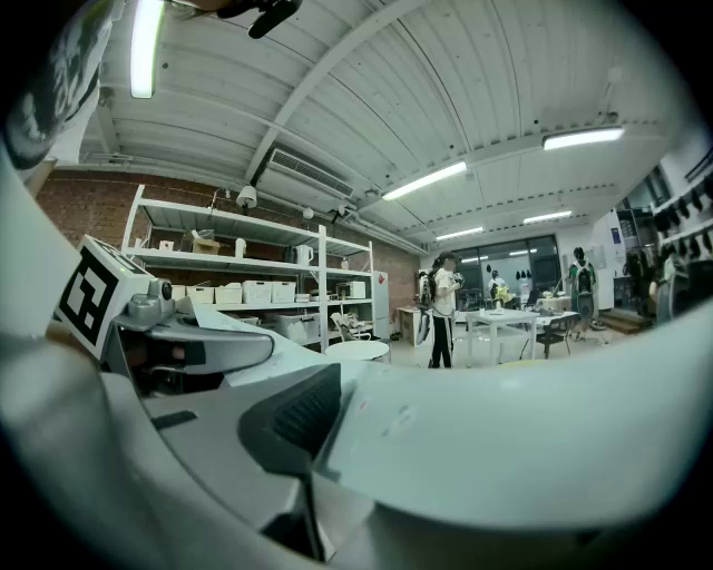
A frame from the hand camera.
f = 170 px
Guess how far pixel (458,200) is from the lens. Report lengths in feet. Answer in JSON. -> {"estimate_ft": 9.7}
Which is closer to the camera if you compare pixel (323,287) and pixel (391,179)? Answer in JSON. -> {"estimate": "pixel (323,287)"}
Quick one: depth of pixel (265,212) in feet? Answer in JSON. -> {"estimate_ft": 7.2}
